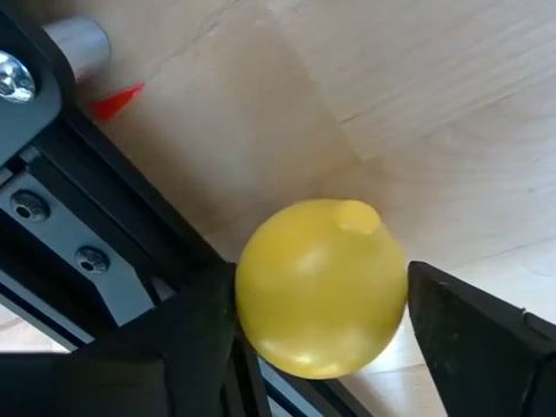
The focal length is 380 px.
i wonder if the yellow fruit at column 322, row 287 is wider than 0.79 in
Yes or no?
Answer: Yes.
